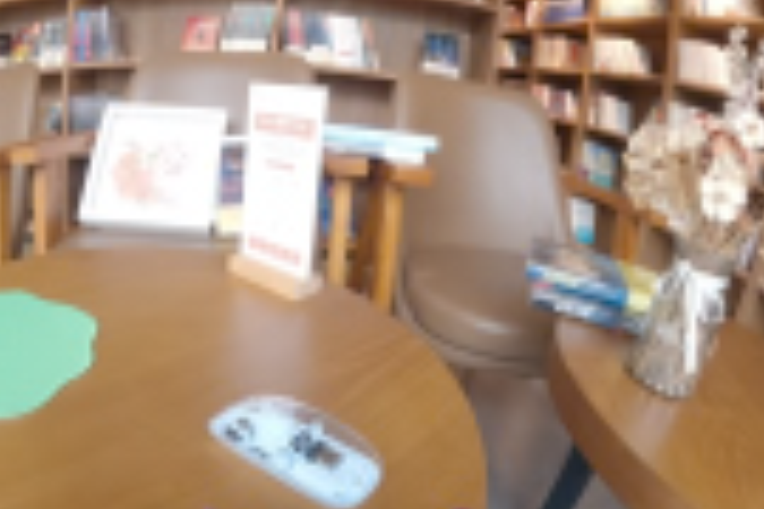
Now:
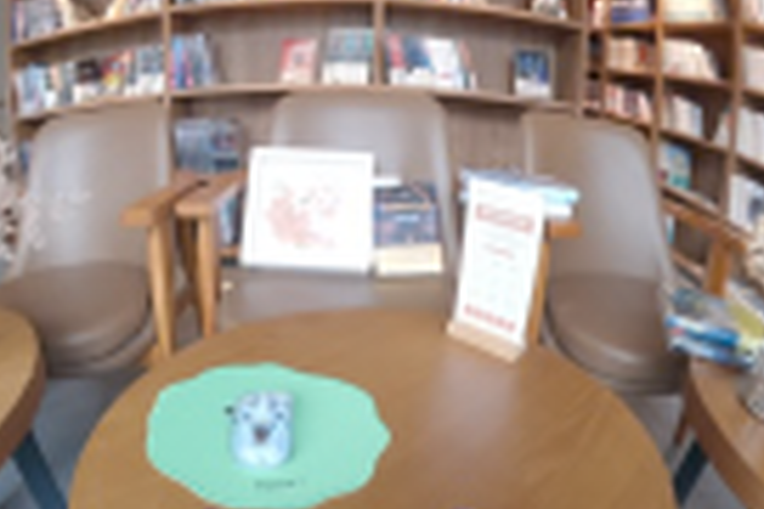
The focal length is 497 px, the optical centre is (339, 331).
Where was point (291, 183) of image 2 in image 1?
[141, 139]
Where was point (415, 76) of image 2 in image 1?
[313, 53]
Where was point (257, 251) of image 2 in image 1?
[98, 208]
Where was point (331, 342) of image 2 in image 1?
[95, 274]
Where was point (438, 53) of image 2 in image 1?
[339, 30]
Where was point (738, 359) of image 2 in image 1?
[628, 322]
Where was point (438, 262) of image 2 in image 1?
hidden
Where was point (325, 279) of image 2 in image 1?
[159, 237]
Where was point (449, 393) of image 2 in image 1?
[195, 326]
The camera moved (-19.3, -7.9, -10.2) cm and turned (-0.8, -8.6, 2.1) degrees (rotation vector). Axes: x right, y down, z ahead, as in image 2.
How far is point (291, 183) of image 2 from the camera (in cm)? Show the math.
Same point in image 1: (141, 139)
Lens distortion: too large to triangulate
Estimated depth ≈ 113.5 cm
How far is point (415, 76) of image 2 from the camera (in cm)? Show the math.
Same point in image 1: (313, 53)
Lens distortion: too large to triangulate
Estimated depth ≈ 181.5 cm
